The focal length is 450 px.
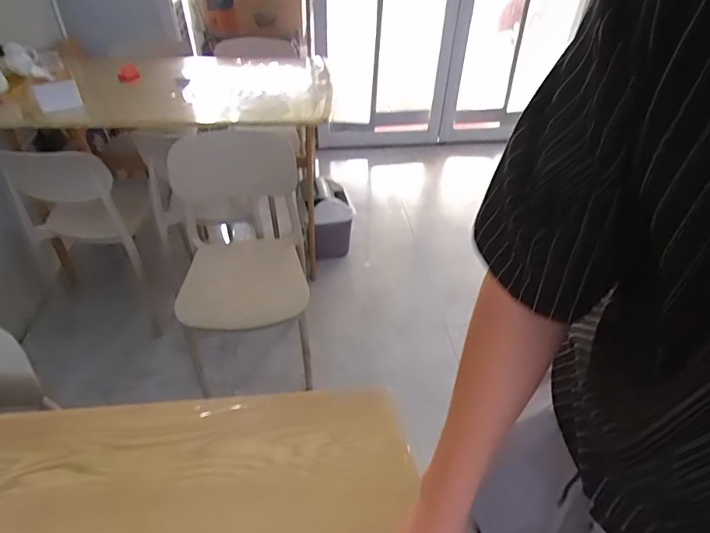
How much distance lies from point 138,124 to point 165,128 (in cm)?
7.8

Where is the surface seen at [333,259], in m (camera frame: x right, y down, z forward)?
(-0.093, -0.032, 1.975)

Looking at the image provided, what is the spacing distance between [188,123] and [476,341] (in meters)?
1.283

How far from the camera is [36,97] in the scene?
133.2cm

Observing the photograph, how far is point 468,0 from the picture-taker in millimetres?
2344

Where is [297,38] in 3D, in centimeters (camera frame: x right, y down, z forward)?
(-31.7, -124.3, 247.7)

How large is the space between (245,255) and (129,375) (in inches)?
21.23

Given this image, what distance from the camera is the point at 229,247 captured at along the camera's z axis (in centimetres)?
136.1

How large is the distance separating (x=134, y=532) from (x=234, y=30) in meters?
2.502

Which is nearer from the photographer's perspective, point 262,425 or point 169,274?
point 262,425

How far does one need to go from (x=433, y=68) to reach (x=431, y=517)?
8.240 feet

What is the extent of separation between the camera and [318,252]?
191.5 centimetres

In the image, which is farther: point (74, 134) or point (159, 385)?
point (74, 134)

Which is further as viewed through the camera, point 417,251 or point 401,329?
point 417,251

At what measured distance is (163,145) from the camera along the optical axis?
4.066 ft

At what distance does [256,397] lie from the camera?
0.691 meters

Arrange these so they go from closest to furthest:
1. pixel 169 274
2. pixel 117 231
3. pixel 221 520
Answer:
pixel 221 520
pixel 117 231
pixel 169 274

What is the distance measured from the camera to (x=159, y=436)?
64.7 cm

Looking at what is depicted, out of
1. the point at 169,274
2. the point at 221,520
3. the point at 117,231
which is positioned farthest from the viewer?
the point at 169,274

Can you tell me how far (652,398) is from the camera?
37.1 centimetres

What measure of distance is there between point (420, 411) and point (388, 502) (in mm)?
917

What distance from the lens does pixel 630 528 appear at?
1.257ft

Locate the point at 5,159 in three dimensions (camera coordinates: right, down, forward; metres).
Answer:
(-0.889, -0.272, 1.152)
